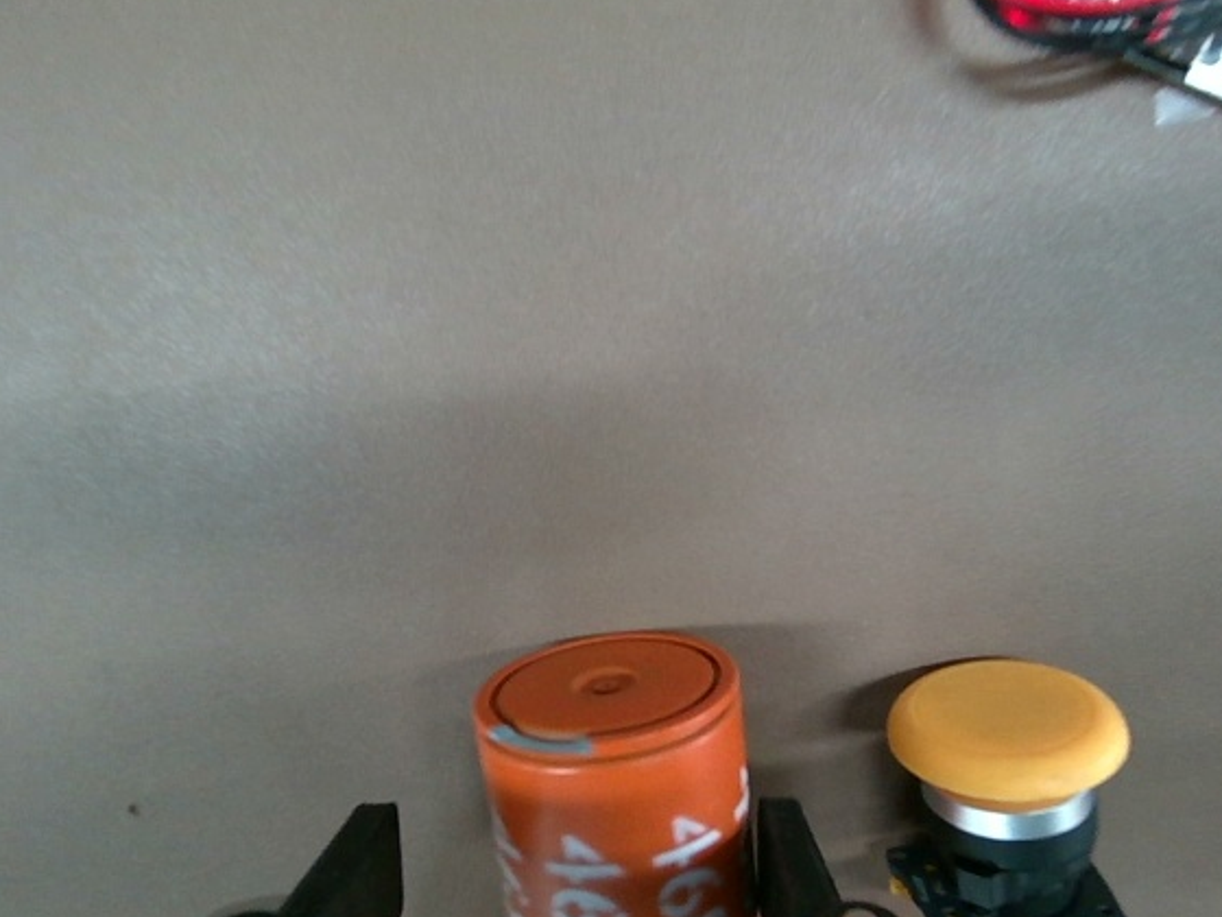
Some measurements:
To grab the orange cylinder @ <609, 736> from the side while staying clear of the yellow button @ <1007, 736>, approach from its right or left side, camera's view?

left

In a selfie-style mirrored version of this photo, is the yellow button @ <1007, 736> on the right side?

no

